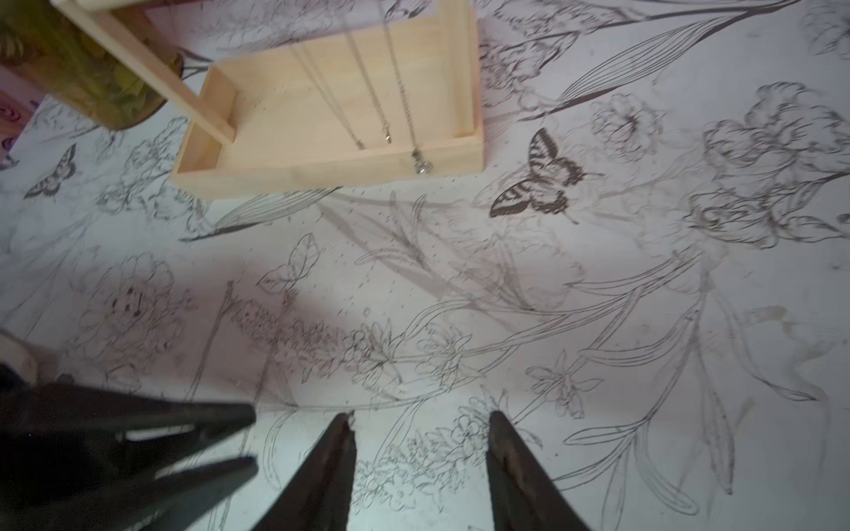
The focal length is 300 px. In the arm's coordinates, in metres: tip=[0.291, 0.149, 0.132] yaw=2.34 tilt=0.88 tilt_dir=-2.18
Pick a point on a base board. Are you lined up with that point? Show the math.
Base board: pixel (322, 120)
Spot straight below the gripper: (460, 411)
Gap right in the image ~ -0.137 m
Gap up in the image ~ 0.269 m
Image right, in the arm's axes = (cos(yaw), sin(yaw)) = (cos(2.34), sin(2.34)) = (-0.696, 0.718)
Image up, in the arm's axes = (-sin(yaw), cos(yaw)) = (-0.718, -0.696)
Move = gap right * image right + gap up * image up = -0.137 * (-0.696, 0.718) + 0.269 * (-0.718, -0.696) = (-0.098, -0.286) m
New position = tip + move = (0.291, 0.149) + (-0.098, -0.286) = (0.193, -0.137) m
Length of the move = sqrt((-0.098)**2 + (-0.286)**2) = 0.302 m
Lined up (within 0.02 m)? 0.302 >= 0.02, so no
